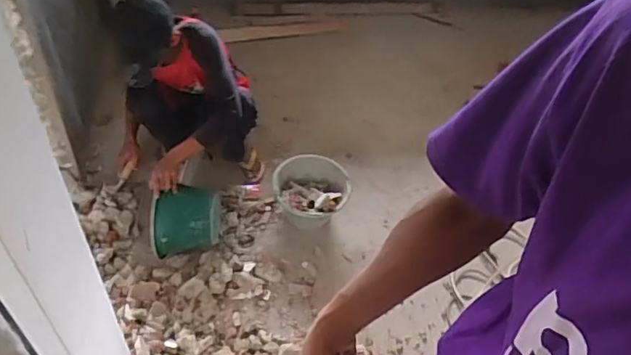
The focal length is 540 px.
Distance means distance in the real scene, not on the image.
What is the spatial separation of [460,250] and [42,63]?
144.5 cm

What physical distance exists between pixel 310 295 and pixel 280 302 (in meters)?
0.10

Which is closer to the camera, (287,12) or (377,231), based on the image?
(377,231)

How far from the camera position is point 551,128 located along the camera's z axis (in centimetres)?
28.9

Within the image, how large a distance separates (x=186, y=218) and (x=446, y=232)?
1.23 m

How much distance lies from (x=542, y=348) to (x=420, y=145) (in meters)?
1.82

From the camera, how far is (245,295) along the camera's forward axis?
1730 mm

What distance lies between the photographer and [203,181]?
6.852 ft

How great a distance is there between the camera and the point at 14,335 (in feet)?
2.40

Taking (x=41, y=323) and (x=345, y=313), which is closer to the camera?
(x=345, y=313)

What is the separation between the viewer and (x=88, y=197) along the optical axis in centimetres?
183.2

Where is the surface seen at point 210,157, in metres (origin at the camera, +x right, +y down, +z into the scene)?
(-0.395, -0.074, 2.027)

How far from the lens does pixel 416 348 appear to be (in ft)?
5.46

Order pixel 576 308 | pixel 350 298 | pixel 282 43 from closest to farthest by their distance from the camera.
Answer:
pixel 576 308
pixel 350 298
pixel 282 43

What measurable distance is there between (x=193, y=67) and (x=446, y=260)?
4.631 ft

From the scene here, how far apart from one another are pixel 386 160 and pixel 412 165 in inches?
4.04

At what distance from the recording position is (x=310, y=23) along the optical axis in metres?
2.69

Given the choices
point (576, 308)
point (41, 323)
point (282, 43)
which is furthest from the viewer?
point (282, 43)

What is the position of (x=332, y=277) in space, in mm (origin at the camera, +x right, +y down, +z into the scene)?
(57, 331, 1766)

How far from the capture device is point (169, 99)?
171.8cm

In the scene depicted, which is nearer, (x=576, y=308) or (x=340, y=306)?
(x=576, y=308)

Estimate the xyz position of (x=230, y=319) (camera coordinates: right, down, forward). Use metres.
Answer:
(-0.264, 0.443, 1.662)

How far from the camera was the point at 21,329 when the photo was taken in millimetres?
725
